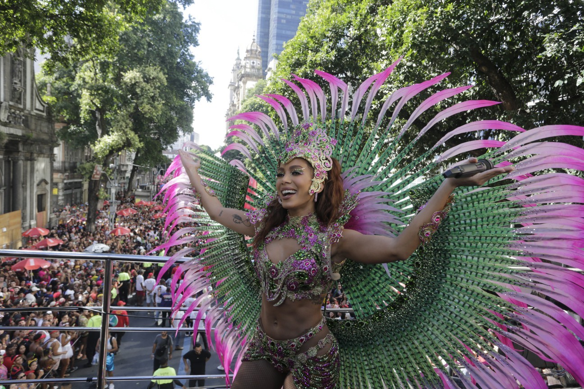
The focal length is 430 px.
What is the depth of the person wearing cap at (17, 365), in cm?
548.8
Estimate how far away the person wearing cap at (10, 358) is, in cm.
560.9
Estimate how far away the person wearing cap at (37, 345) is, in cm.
614.1
